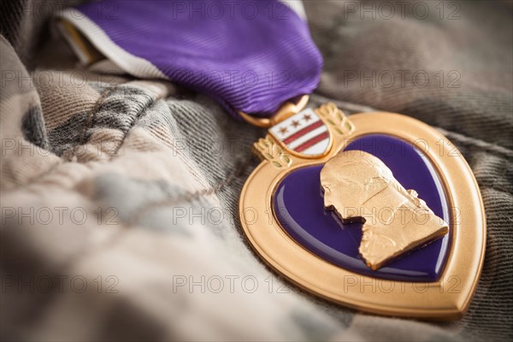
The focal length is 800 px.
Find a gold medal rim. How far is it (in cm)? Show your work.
Location: (362, 288)
Edges: (239, 216), (484, 240)
Span in pixels = sqrt((484 - 239)^2 + (240 - 216)^2) = 246 px
True span ≈ 3.5 cm
Distance = focal length * true span / span in pixels = 800 * 3.5 / 246 = 11.4 cm
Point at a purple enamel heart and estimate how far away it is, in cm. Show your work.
Location: (348, 237)
Edges: (274, 209), (449, 216)
Span in pixels = sqrt((449 - 274)^2 + (216 - 209)^2) = 175 px
True span ≈ 2.5 cm
Distance = focal length * true span / span in pixels = 800 * 2.5 / 175 = 11.4 cm
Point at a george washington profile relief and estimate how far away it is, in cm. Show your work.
Location: (377, 207)
Edges: (329, 161), (421, 246)
Span in pixels = sqrt((421 - 329)^2 + (246 - 161)^2) = 125 px
True span ≈ 1.8 cm
Distance = focal length * true span / span in pixels = 800 * 1.8 / 125 = 11.5 cm
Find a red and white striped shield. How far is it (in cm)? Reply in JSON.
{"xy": [303, 133], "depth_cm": 12.8}
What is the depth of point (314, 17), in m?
0.159
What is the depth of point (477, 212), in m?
0.116
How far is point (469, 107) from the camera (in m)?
0.134
